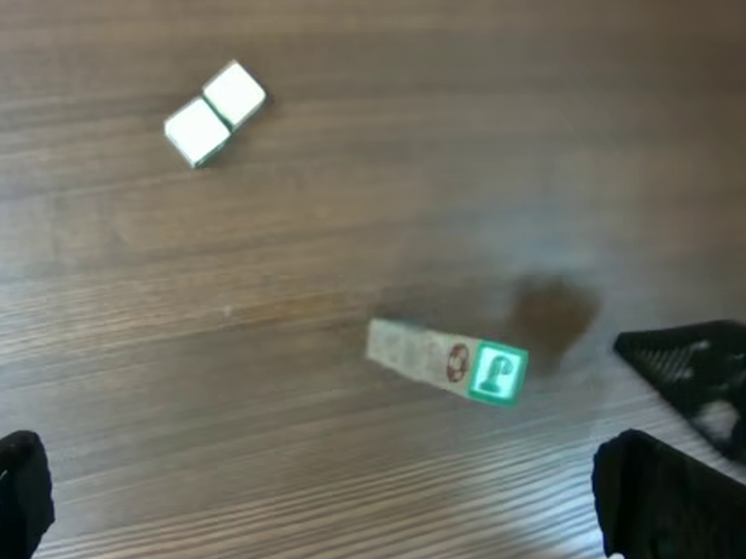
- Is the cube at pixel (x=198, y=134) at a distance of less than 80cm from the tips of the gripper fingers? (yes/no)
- Yes
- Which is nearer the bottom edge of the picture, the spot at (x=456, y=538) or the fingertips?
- The spot at (x=456, y=538)
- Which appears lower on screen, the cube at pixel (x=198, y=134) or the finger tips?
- The finger tips
